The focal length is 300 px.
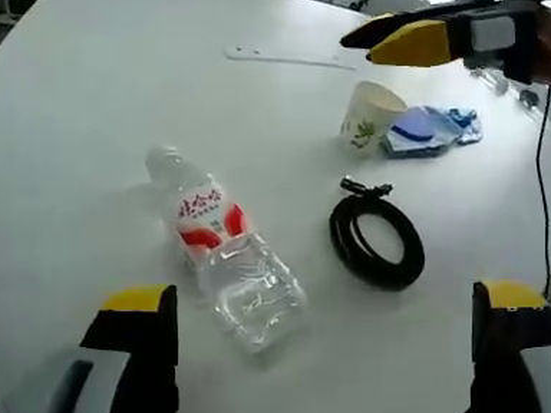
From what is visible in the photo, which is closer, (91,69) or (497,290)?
(497,290)

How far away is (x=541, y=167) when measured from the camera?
0.603 m

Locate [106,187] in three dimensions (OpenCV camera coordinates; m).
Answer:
(-0.156, -0.011, 0.248)

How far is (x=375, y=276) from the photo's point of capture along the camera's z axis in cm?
25.7

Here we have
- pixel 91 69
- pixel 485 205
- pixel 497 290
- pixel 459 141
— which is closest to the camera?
pixel 497 290

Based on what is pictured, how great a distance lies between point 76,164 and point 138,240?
0.355 feet

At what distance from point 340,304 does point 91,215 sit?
0.728 feet

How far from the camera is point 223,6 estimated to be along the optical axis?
2.128 feet

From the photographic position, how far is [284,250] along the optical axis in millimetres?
262

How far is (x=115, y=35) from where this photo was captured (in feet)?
1.383

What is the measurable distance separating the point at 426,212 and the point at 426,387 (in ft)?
0.722

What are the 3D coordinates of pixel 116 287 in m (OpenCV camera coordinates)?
(-0.119, 0.064, 0.198)

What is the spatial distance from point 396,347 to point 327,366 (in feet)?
0.212

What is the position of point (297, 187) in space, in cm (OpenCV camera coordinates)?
(2.3, -2.0, 31.5)

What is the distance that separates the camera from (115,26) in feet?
1.447

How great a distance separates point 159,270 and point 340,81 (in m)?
0.469

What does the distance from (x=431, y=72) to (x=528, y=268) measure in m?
0.728

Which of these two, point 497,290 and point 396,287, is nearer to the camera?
point 497,290

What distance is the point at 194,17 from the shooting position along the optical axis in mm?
549

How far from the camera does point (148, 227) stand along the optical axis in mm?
238

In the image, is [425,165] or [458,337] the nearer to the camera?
[458,337]

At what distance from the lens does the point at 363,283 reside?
25.9cm

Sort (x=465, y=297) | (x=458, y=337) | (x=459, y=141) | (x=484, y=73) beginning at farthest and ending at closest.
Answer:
(x=484, y=73)
(x=459, y=141)
(x=465, y=297)
(x=458, y=337)
